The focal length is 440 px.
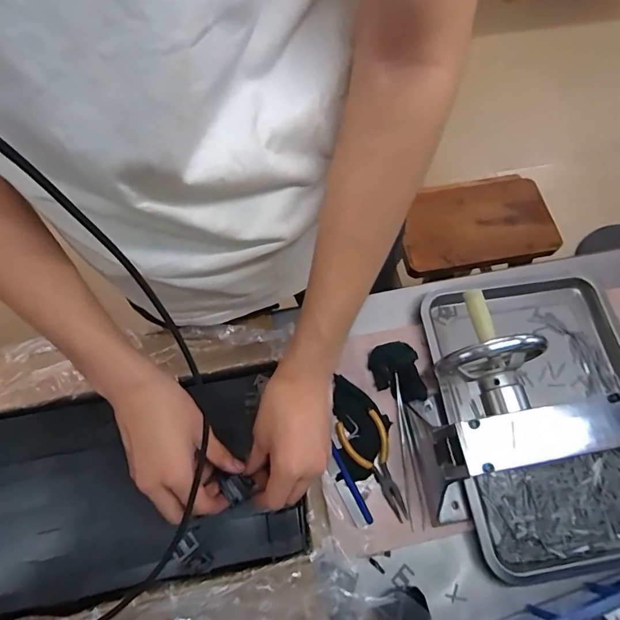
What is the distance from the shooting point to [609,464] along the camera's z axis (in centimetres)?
51.5

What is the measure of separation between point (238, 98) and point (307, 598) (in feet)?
1.469

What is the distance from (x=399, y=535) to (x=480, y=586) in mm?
102

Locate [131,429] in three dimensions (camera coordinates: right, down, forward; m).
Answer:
(-0.156, 0.104, 0.383)

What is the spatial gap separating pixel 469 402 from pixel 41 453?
494 millimetres

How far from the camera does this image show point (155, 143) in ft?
0.763

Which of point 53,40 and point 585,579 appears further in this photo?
point 585,579

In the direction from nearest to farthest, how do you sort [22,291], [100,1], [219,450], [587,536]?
1. [100,1]
2. [22,291]
3. [219,450]
4. [587,536]

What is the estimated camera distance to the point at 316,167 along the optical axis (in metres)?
0.356

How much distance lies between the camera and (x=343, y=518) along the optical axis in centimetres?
48.6

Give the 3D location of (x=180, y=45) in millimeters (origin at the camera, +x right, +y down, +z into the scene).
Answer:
(-58, -118, 196)

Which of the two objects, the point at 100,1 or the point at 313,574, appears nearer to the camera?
the point at 100,1

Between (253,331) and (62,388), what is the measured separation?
0.709 ft

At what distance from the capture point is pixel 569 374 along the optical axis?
0.562 metres

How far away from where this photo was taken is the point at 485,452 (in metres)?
0.365

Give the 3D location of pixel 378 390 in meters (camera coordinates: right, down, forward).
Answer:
(0.086, 0.101, 0.551)

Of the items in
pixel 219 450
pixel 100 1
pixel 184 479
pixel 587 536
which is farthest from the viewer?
pixel 587 536

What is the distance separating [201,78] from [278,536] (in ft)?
1.347

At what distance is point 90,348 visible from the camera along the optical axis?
0.361 metres

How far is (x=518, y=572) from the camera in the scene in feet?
1.539

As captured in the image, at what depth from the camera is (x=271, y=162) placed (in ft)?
1.020

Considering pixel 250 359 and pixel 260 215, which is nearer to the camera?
pixel 260 215

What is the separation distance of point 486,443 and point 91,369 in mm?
336
